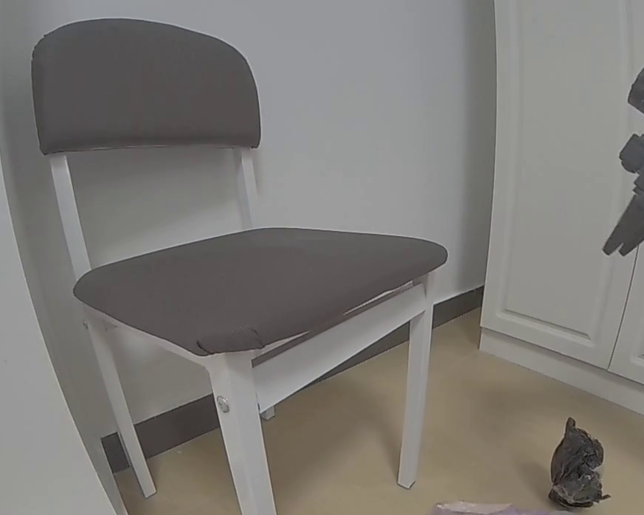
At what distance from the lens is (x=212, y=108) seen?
0.635 m

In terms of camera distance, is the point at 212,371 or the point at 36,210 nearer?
the point at 212,371

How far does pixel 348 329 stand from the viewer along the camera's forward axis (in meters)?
0.384

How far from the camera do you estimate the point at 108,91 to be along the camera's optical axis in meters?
0.495

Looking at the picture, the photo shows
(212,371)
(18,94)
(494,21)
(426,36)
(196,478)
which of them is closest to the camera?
(212,371)

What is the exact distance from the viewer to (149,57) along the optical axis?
54.5 cm

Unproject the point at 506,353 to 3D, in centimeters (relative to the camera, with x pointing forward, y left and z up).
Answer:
(106.6, -56.3, -26.8)

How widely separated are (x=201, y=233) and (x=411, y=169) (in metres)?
0.652

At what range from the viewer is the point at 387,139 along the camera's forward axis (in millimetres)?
1031

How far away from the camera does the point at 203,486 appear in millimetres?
610

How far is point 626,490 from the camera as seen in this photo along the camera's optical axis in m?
0.525

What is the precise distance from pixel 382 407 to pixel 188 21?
0.912 metres

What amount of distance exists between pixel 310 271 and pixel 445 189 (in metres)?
0.982

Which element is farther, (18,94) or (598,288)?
(598,288)

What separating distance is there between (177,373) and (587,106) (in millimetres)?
1105

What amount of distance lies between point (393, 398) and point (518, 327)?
0.437 metres

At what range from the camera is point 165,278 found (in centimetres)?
38.6

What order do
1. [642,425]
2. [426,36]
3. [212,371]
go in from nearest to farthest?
[212,371] → [642,425] → [426,36]

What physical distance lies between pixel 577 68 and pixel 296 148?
2.284 ft

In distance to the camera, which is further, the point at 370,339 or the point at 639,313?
the point at 639,313

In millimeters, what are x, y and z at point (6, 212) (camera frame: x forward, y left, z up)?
(309, 300, 60)

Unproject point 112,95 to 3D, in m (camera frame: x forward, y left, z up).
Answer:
(0.501, 0.290, 0.242)

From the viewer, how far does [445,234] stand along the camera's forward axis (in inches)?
50.21
